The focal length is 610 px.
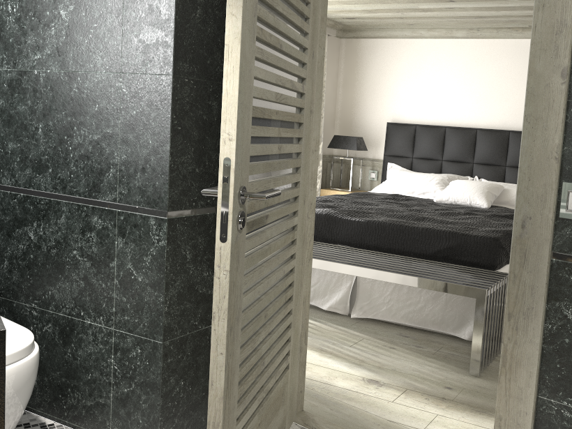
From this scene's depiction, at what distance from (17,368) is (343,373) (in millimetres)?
1837

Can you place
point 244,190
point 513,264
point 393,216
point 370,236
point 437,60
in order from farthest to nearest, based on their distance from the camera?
1. point 437,60
2. point 393,216
3. point 370,236
4. point 513,264
5. point 244,190

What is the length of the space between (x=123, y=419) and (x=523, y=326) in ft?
5.83

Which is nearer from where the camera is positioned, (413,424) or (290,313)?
(290,313)

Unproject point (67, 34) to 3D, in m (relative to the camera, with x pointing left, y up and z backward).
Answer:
(0.94, 0.79, -2.86)

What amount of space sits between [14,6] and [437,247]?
297 centimetres

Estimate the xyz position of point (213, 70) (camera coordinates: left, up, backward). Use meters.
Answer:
(0.30, 0.62, -2.71)

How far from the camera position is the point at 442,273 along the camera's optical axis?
13.1 feet

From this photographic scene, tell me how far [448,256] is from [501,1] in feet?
8.67

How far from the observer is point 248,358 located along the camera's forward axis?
2.33 meters

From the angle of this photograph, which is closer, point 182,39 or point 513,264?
point 513,264

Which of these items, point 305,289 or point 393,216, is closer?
point 305,289

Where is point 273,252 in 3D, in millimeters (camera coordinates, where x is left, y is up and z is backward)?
(46, -157, -2554)

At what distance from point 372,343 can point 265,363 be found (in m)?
1.90

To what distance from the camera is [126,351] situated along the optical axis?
111 inches

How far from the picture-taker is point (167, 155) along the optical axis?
8.48ft

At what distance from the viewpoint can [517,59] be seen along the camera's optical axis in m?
6.71

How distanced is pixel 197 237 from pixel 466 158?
502 cm

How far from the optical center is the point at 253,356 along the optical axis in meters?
2.35

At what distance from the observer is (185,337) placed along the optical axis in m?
2.79

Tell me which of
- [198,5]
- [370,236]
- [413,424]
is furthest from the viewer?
[370,236]

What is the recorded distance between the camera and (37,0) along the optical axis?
296 cm

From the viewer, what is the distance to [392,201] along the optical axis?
6235 millimetres
